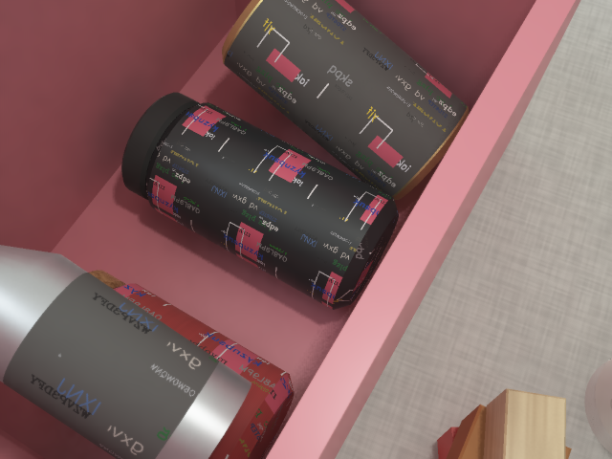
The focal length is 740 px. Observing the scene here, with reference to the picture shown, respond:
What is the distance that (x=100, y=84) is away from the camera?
36.9 cm

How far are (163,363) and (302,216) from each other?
112mm

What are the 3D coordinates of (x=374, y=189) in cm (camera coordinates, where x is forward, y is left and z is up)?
(36.4, -3.4, 2.0)

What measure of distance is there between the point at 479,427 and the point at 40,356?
0.17 meters

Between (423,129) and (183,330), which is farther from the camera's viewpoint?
(423,129)

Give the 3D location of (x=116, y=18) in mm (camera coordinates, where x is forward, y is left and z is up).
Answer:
(353, 91, 101)

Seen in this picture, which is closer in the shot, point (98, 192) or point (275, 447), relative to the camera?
point (275, 447)

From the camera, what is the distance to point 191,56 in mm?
442

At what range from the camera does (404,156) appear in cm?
36.7

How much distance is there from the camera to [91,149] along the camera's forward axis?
0.39m

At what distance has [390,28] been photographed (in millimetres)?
402

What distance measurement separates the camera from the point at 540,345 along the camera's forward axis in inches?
15.33

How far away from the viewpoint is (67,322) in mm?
256

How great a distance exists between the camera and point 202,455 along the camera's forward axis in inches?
10.04

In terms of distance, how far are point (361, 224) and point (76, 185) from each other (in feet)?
0.52

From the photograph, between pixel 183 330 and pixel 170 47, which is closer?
pixel 183 330

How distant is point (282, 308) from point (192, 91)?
15.0 centimetres
